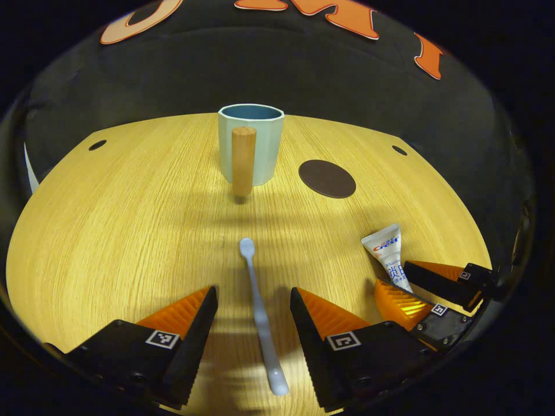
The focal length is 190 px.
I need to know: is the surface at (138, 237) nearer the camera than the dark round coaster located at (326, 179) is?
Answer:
yes
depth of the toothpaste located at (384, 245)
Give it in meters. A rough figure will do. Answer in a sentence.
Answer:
I'd say 0.17 metres.
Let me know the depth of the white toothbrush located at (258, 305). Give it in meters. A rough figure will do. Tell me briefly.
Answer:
0.14 metres or so.
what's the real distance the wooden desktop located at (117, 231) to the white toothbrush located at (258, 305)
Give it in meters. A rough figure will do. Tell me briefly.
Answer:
0.19 metres
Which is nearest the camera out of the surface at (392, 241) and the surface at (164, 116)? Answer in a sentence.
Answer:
The surface at (392, 241) sits closer.
